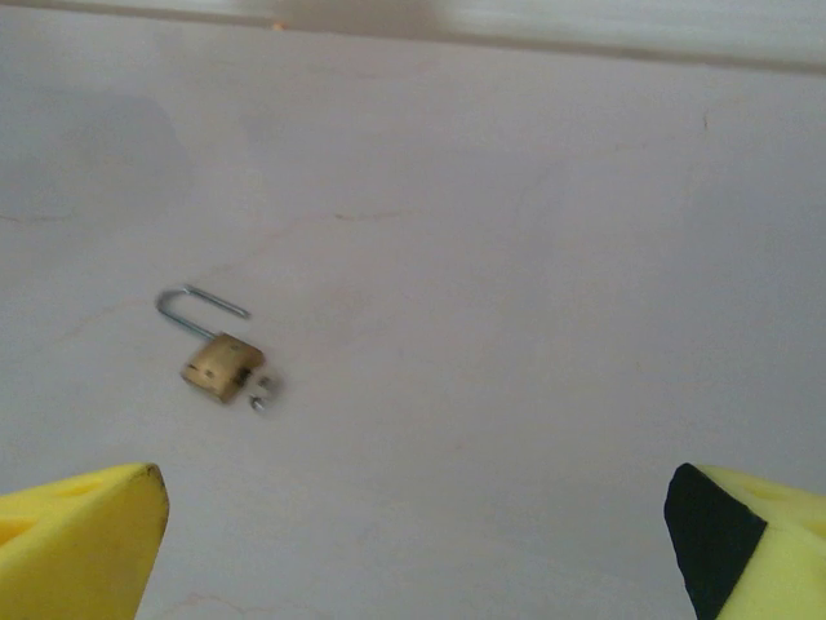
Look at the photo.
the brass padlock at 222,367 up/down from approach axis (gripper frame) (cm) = down: 5.8
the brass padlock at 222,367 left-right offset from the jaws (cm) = left: 9.1
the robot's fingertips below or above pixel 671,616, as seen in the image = above
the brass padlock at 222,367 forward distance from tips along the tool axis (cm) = 13.0
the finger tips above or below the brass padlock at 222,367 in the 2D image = below
